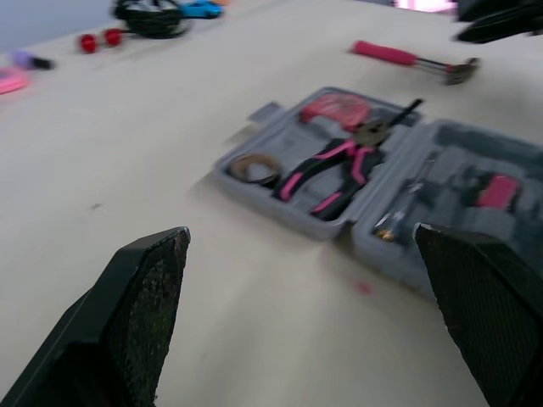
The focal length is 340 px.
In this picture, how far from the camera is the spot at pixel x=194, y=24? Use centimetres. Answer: Approximately 61.1 cm.
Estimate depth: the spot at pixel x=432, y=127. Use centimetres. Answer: It's roughly 30.9 cm from the lens.
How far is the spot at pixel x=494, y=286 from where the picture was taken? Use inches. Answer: It's roughly 2.6 in from the lens.
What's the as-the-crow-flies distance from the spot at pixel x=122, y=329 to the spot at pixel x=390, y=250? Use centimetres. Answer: roughly 17.5 cm
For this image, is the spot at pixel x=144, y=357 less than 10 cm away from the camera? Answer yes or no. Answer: yes
